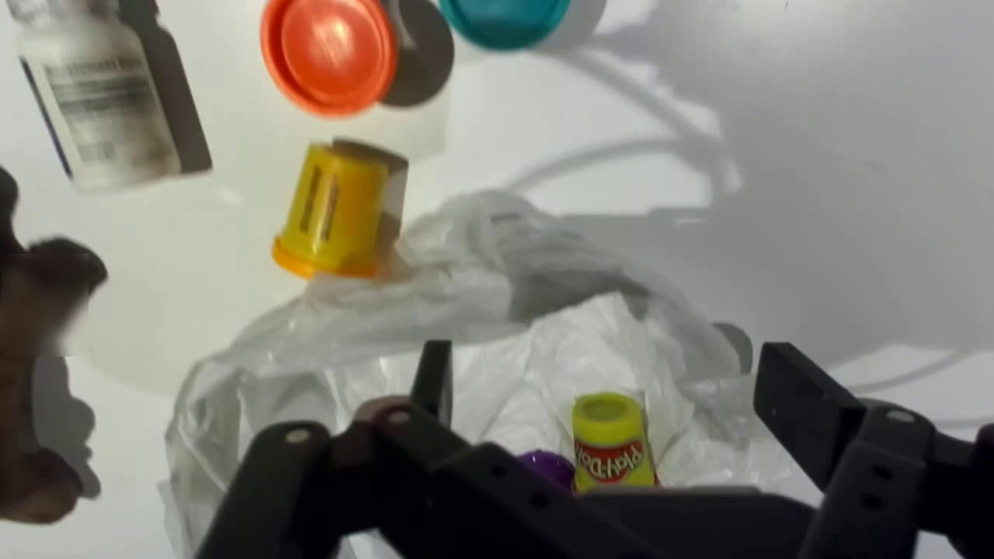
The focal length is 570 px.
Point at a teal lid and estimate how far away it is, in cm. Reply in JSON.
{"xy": [505, 24], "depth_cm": 21.4}
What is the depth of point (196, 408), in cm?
24.8
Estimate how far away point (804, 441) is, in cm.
13.6
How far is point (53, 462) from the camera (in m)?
0.371
